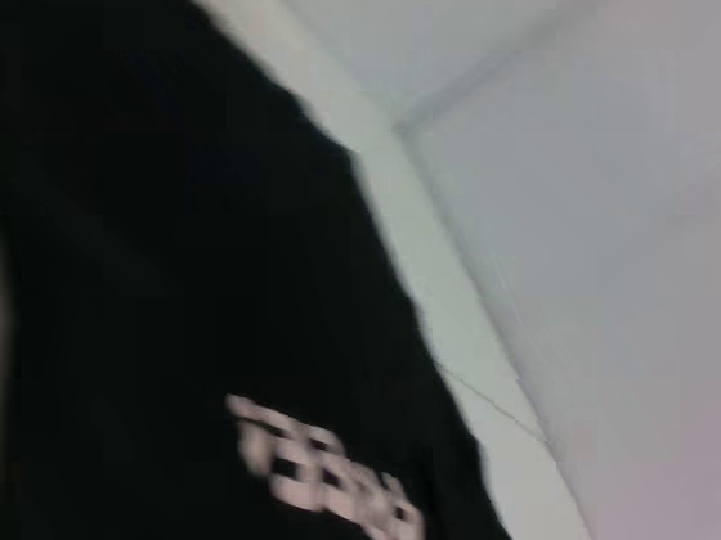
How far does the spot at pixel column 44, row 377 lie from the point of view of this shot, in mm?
269 millimetres
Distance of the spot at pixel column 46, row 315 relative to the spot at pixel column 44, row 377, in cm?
2.7 centimetres
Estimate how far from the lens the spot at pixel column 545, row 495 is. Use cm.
86.2 centimetres
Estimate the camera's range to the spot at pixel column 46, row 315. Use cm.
28.6 centimetres
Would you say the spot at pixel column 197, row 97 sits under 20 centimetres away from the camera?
no
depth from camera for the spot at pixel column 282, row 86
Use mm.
793 millimetres
